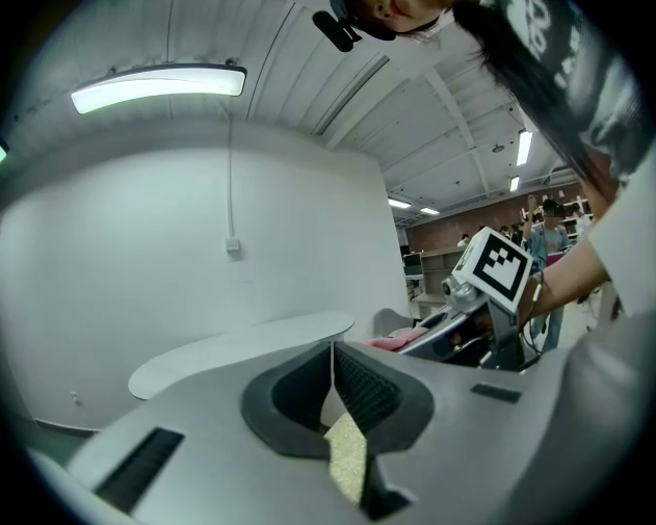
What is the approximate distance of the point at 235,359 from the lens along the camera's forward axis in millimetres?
563

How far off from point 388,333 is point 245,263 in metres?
1.45

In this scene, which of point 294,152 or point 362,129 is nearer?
point 294,152

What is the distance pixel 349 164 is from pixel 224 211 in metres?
1.56

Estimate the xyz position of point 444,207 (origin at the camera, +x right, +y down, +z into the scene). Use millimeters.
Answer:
(4155, -1974, 4672)

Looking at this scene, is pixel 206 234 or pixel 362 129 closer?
pixel 206 234

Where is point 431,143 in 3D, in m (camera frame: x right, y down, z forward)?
(1.567, -1.794, 1.768)

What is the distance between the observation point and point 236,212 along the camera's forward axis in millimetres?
1043

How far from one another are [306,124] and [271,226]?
4.286ft

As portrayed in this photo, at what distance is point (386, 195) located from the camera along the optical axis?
208.6 centimetres

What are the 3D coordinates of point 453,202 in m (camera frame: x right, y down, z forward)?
(4.248, -2.044, 4.265)

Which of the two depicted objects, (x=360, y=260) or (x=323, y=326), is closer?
(x=323, y=326)

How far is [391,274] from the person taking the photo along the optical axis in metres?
1.88

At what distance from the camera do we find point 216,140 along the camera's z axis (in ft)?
3.19

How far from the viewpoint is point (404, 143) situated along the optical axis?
183.4cm

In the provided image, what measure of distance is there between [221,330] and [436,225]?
6419 millimetres

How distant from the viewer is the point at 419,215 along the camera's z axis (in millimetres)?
4761

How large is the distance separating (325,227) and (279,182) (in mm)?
584

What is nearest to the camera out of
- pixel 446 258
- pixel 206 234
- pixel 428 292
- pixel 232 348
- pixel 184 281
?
pixel 232 348

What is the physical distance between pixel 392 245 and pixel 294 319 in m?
1.55

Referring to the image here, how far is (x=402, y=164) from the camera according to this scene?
7.689 feet

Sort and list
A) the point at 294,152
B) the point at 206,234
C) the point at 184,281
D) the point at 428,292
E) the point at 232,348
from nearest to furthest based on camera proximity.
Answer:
the point at 232,348 → the point at 184,281 → the point at 206,234 → the point at 294,152 → the point at 428,292

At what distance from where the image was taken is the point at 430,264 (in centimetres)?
202.6
